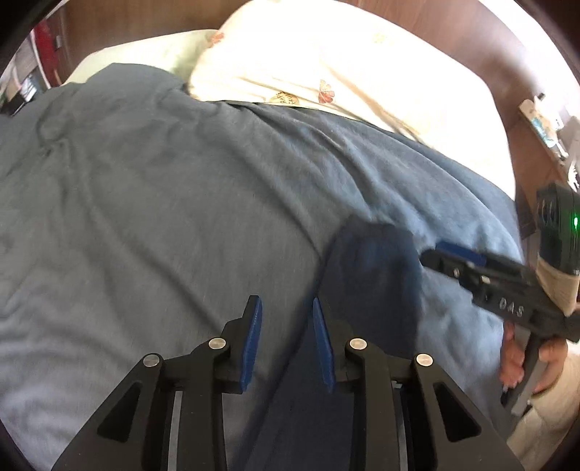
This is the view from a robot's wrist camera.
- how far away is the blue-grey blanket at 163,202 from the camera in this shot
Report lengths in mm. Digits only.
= 217
